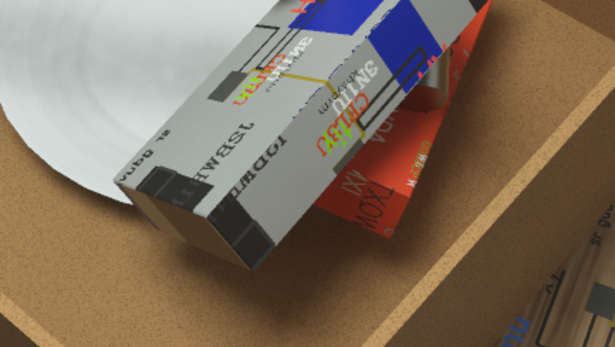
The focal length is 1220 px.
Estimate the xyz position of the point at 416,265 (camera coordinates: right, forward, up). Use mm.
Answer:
(56, 641, -48)

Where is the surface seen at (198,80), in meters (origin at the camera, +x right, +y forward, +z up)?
(-0.063, 0.701, 0.054)

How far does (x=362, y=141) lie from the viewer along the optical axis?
0.547 m

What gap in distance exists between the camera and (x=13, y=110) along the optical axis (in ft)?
2.172

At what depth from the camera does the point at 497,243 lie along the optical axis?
1.601ft

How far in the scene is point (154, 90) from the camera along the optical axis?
0.697m

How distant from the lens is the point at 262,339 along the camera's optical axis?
0.615m

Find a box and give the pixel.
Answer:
[301,97]

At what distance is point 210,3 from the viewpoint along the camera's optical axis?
0.734m

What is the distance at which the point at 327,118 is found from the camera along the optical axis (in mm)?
534

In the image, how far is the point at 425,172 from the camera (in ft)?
2.211
